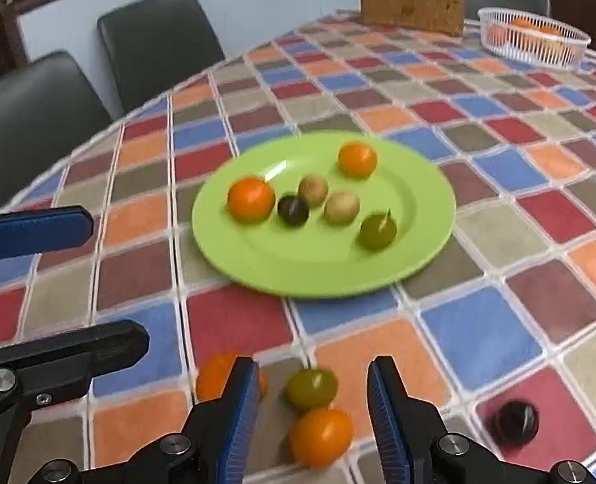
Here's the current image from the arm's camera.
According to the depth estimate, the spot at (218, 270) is 31.1 cm from the camera.
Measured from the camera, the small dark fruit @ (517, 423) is 17.6 cm away.
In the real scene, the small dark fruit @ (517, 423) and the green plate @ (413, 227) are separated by 17.1 cm, point to point.
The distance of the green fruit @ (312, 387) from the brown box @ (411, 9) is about 92.2 cm.
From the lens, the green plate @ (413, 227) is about 30.8 cm away.
